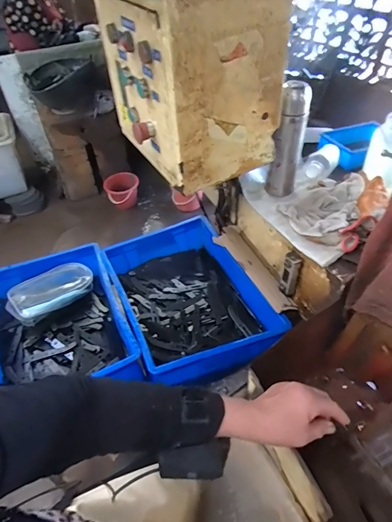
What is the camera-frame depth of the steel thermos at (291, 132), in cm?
73.9
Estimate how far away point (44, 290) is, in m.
0.841
